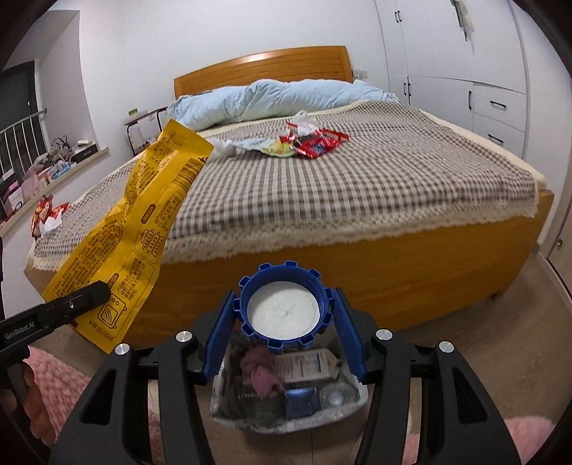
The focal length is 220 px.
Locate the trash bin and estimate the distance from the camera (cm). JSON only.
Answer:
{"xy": [286, 417], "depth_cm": 30.2}

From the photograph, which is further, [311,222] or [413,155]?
[413,155]

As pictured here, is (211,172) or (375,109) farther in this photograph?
(375,109)

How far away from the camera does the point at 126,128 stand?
1612mm

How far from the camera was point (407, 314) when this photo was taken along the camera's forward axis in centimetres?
41.6

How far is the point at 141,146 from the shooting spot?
1712 millimetres

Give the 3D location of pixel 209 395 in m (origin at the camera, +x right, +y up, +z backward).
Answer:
(-0.203, -0.428, -0.459)

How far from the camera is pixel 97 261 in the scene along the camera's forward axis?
135mm

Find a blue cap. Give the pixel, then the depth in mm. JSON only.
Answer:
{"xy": [282, 309], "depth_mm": 117}

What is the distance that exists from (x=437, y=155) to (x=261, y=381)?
55.2 cm

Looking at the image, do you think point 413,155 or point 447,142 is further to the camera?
point 447,142

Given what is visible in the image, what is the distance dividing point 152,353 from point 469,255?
18.78 inches

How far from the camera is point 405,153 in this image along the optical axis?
351mm

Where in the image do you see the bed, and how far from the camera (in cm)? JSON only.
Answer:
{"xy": [358, 200], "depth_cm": 26.6}

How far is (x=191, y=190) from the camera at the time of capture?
33.6cm

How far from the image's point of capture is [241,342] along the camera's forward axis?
1.398ft

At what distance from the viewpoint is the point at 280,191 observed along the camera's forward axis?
0.28 meters

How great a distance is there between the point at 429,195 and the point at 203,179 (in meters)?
0.36

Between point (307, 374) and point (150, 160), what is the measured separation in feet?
1.54

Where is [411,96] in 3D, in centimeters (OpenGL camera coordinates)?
(112.9, 125.6, -142.3)
